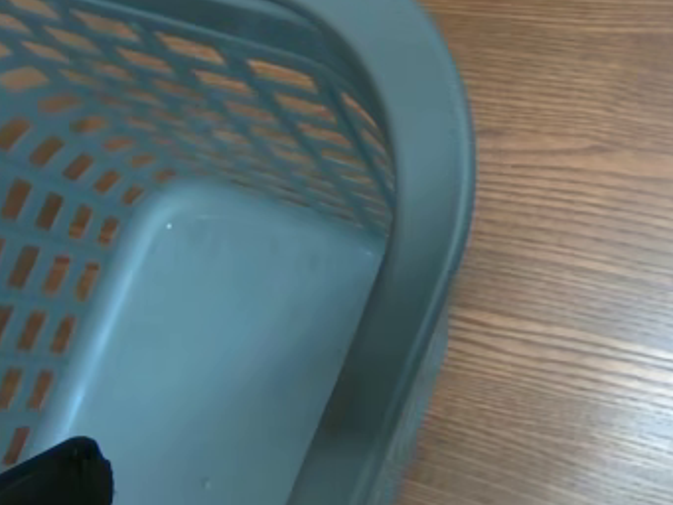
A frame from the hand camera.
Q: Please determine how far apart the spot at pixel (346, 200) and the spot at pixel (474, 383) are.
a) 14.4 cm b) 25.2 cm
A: a) 14.4 cm
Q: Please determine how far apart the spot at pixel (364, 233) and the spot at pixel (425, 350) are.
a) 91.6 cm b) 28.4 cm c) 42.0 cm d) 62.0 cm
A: b) 28.4 cm
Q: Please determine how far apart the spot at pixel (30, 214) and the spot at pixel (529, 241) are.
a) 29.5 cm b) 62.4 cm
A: a) 29.5 cm
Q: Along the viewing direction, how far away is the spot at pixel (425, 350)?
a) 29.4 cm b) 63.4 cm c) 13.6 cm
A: c) 13.6 cm
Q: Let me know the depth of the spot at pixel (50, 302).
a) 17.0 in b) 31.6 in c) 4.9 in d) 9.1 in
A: a) 17.0 in
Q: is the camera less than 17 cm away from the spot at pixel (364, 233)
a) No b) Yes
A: a) No
